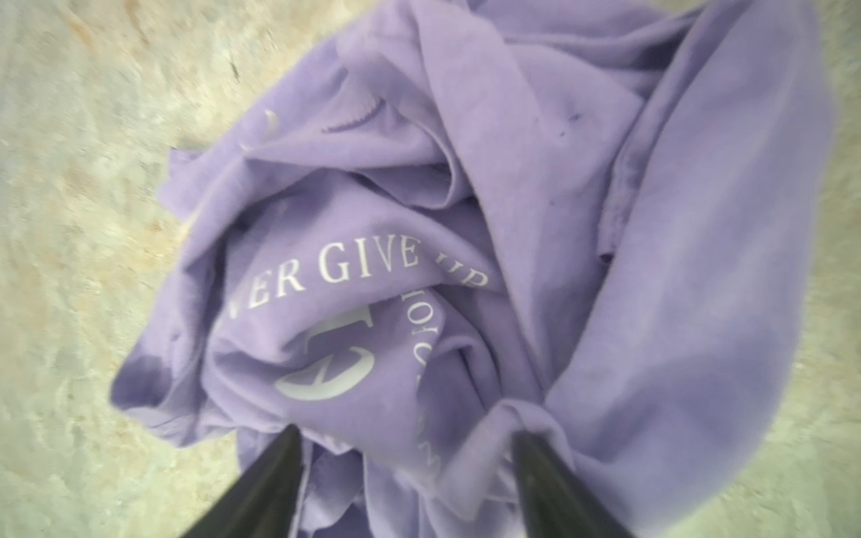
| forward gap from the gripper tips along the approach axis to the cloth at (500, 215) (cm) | 3 |
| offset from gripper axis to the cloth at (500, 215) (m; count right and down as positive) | (0.03, -0.06) |
